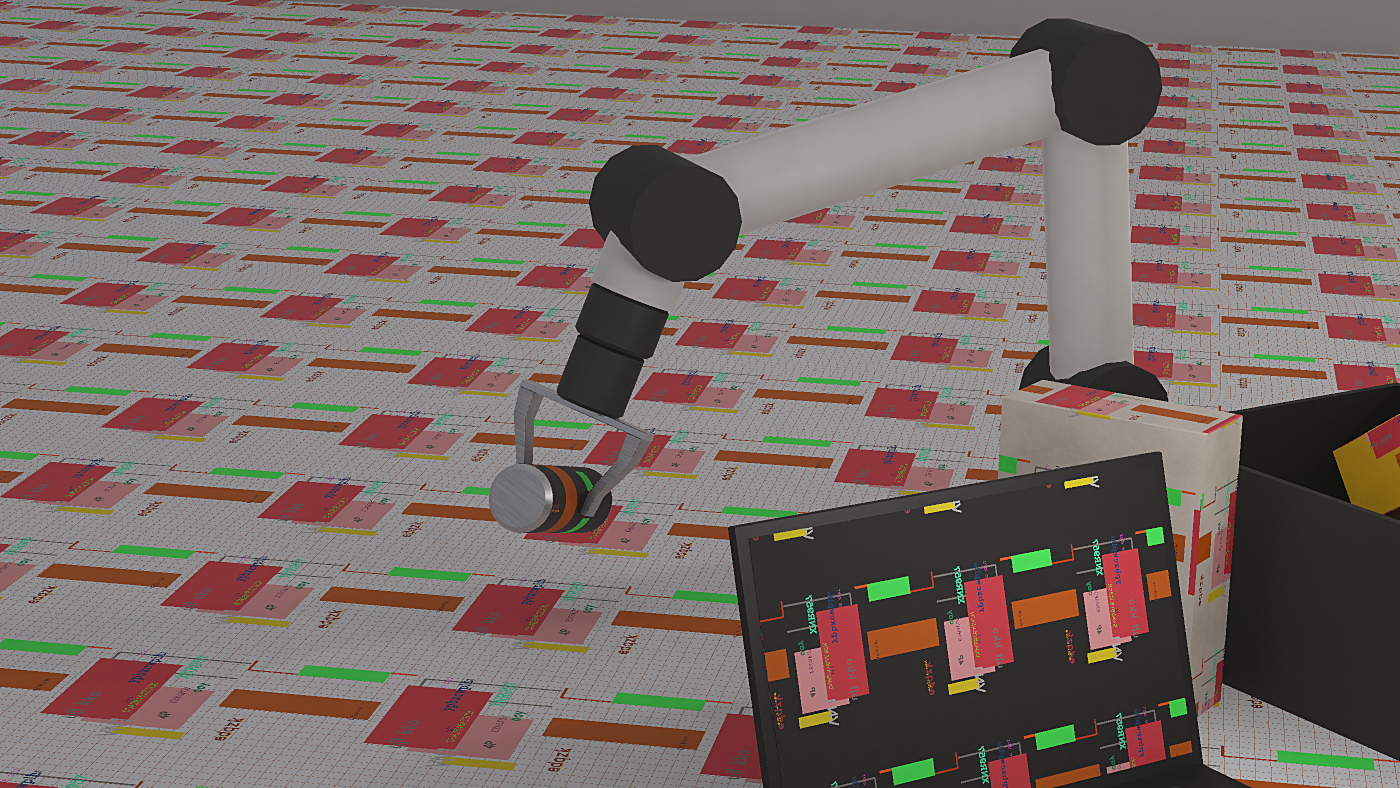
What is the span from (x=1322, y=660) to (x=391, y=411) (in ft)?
3.613

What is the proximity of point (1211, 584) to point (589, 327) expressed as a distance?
0.513 m

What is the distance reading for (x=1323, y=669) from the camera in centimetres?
203.9

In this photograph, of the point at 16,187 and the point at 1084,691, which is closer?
the point at 1084,691

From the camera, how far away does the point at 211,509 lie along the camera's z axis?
2487 millimetres

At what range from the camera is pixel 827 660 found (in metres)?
1.782

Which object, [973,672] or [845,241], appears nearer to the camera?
[973,672]

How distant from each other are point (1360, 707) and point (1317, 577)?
97 mm

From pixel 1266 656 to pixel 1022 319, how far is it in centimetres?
122.3

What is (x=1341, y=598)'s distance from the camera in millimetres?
2016

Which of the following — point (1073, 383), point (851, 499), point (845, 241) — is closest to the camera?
point (1073, 383)

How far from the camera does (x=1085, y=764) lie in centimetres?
188.8

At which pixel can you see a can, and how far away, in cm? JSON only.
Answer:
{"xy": [545, 499], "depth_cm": 214.4}

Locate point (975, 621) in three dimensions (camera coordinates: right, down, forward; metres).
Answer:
(0.181, 0.149, 1.847)

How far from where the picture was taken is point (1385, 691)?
1991 millimetres

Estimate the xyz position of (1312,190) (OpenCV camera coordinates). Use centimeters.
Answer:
(89.7, -29.8, 412.0)

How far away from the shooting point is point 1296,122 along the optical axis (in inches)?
185.89

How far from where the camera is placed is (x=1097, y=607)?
74.89 inches
